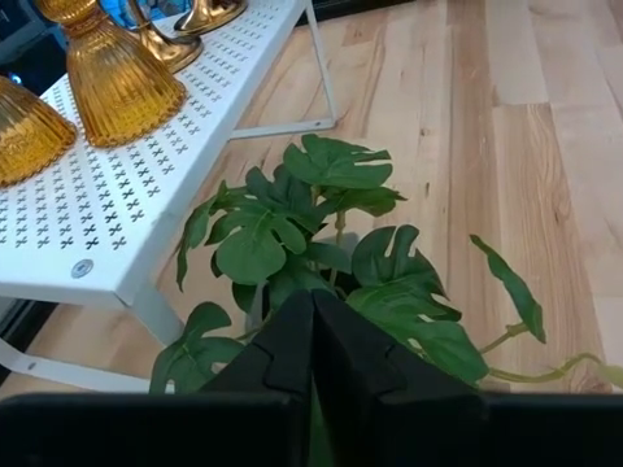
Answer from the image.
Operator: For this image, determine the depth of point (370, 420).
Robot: Point (370, 420) sits about 6.2 centimeters away.
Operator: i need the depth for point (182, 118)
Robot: 23.9 centimeters.
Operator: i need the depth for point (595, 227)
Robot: Its depth is about 28.9 centimeters.
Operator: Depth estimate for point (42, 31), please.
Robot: Somewhere near 295.1 centimeters.
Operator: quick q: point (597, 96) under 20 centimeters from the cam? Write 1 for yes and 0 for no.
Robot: 0
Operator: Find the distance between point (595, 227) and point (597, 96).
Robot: Looks like 15.3 centimeters.
